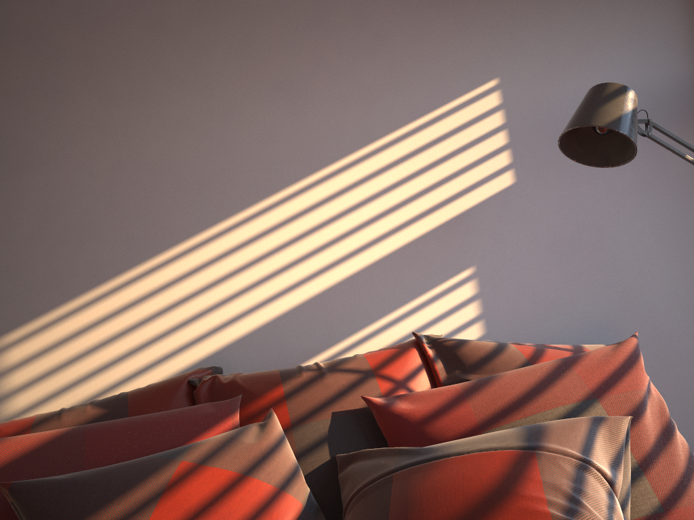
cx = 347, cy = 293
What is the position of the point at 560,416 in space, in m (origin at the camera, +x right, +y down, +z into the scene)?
(0.49, 0.28, 1.36)

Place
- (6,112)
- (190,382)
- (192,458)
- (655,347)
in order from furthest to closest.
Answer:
1. (655,347)
2. (6,112)
3. (190,382)
4. (192,458)

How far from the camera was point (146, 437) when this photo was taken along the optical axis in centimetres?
140

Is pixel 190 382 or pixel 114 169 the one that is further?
pixel 114 169

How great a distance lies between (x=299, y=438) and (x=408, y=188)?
946 millimetres

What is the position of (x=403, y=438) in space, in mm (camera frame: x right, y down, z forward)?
(135, 347, 1432)

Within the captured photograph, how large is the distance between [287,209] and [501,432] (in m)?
1.06

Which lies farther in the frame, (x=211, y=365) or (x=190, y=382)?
(x=211, y=365)

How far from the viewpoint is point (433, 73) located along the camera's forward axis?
207 centimetres

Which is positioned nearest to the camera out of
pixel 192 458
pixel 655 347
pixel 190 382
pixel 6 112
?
pixel 192 458

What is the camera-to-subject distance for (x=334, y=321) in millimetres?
1963

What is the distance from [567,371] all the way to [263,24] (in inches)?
57.7

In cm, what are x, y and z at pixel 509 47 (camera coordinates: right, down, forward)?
(57, -86, 211)

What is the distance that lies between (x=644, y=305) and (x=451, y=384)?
0.89 metres

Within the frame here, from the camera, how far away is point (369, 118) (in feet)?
6.66

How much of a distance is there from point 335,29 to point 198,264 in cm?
92

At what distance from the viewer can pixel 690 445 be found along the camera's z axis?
2089mm

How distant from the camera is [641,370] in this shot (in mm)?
1460

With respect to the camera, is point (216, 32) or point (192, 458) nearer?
point (192, 458)

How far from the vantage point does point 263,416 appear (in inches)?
61.6

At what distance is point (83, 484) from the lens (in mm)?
1150

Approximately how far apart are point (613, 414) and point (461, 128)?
1125 millimetres

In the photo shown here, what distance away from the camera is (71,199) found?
1888mm
